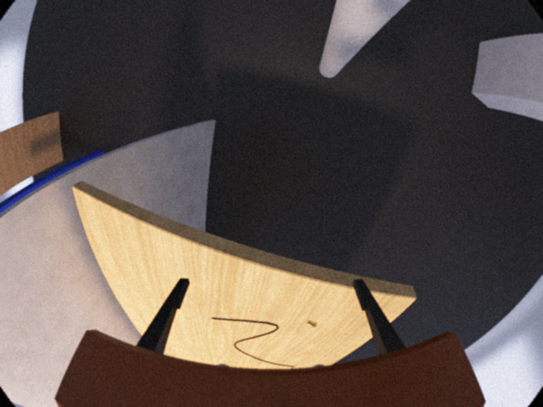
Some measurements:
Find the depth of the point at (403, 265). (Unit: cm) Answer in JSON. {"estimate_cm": 122.5}
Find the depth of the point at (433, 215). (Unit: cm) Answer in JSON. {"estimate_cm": 100.9}
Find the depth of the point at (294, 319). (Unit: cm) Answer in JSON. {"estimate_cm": 30.5}
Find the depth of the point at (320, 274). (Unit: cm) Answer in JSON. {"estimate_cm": 26.2}
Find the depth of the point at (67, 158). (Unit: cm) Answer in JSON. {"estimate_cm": 136.5}
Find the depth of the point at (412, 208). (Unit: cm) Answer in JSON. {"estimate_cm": 102.0}
